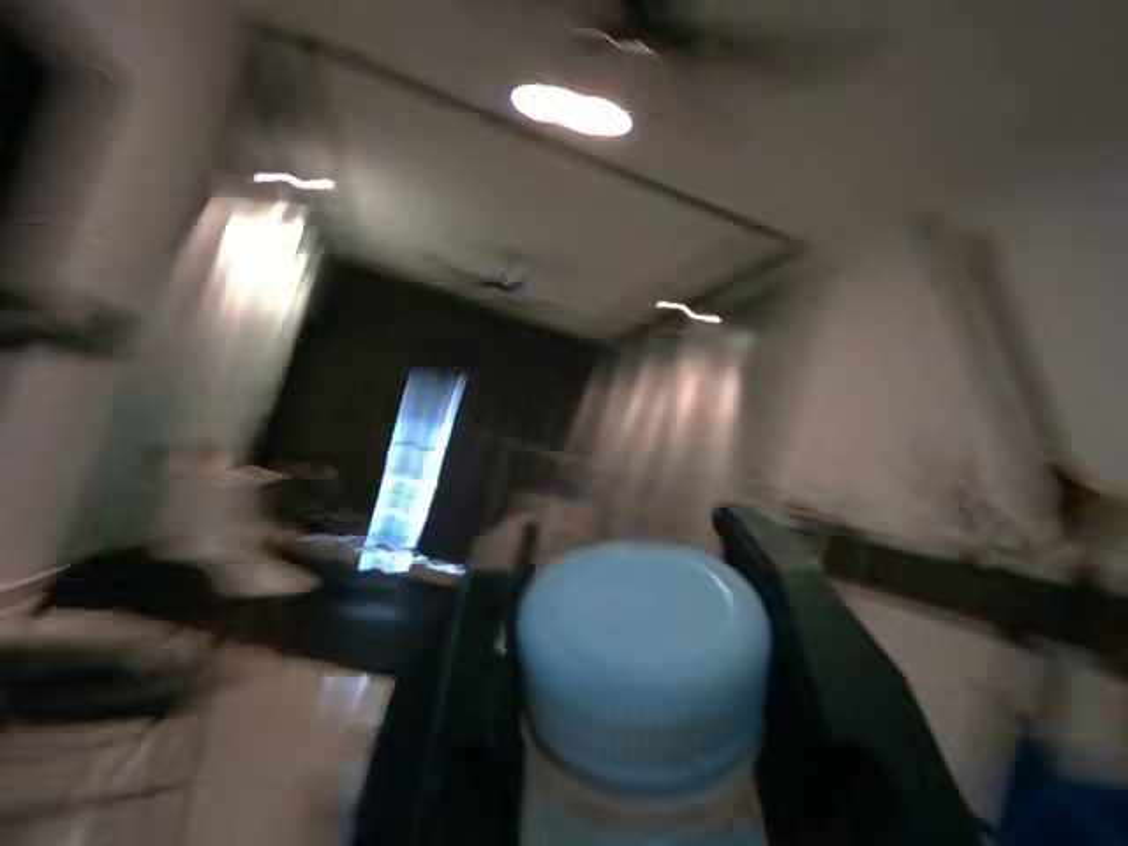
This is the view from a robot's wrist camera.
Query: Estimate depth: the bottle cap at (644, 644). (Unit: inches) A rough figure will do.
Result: ~3 inches.
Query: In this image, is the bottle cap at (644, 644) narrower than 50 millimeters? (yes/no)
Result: Yes.
